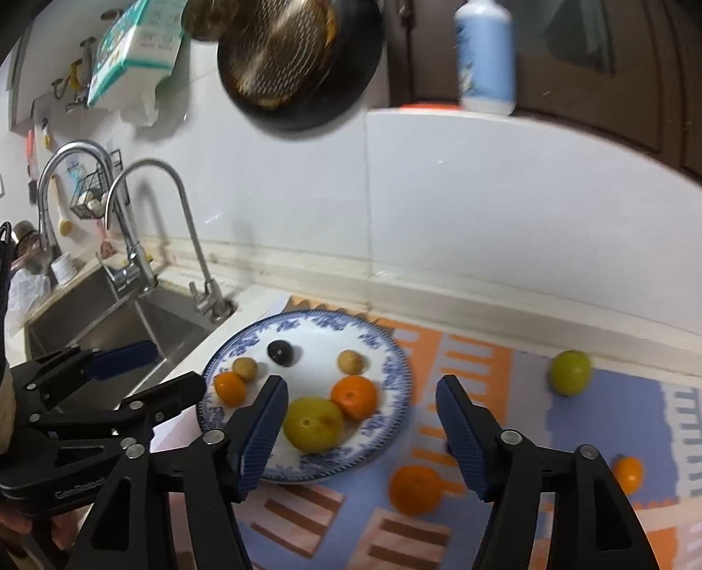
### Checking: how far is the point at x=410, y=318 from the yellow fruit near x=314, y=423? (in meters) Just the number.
0.205

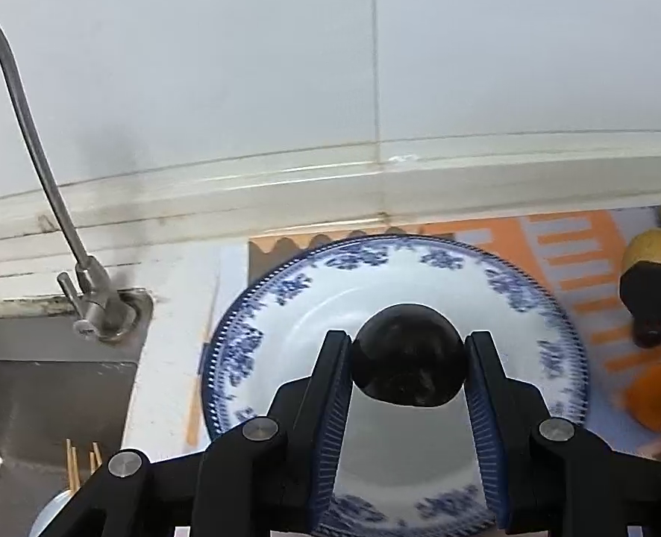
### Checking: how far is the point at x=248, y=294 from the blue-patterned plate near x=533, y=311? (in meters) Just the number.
0.183

